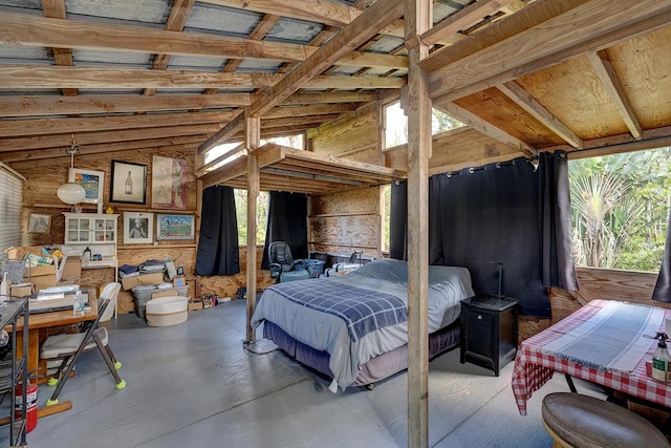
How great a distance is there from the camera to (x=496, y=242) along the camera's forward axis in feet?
11.8

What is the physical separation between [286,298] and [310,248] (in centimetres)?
362

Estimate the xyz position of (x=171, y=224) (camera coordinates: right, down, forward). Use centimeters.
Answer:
(-298, 0, 551)

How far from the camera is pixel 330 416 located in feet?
7.52

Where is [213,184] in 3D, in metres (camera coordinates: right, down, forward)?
(-2.08, -0.68, 5.16)

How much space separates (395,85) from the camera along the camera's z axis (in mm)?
4152

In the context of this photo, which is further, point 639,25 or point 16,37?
point 16,37

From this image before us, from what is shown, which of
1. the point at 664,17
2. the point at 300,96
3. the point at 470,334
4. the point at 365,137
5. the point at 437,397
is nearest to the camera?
the point at 664,17

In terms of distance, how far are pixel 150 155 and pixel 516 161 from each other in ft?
18.4

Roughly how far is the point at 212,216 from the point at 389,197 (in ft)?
11.0

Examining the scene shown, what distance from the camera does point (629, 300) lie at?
286cm

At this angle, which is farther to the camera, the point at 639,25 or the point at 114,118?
the point at 114,118

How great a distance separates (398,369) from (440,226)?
2.07 meters

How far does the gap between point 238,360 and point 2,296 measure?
78.5 inches

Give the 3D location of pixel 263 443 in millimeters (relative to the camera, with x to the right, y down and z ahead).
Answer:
(-473, 1443, 1999)

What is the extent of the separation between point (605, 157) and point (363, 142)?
3.40m

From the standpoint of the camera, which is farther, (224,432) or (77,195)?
(77,195)

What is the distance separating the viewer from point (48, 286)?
3.15m

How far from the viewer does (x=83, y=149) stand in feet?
14.3

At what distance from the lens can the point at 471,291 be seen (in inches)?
147

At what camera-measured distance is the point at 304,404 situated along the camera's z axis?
244cm

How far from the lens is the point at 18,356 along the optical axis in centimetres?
252

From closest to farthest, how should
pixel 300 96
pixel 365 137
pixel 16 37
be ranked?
pixel 16 37 < pixel 300 96 < pixel 365 137
